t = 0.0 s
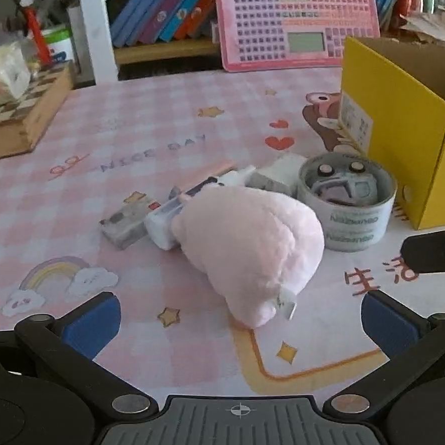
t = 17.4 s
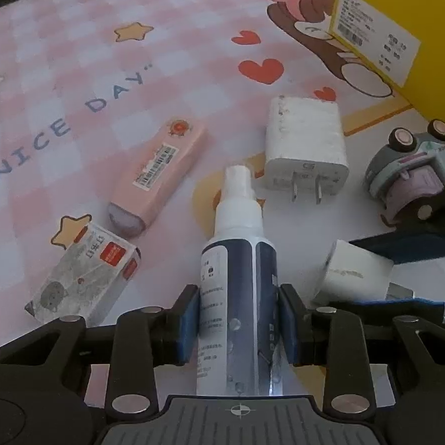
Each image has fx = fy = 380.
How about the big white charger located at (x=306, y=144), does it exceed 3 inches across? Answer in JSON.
{"answer": false}
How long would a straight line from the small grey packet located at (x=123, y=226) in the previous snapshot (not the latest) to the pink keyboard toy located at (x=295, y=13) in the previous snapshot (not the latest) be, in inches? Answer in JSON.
{"answer_in": 20.6}
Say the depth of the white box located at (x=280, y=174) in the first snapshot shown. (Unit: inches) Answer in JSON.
{"answer_in": 13.2}
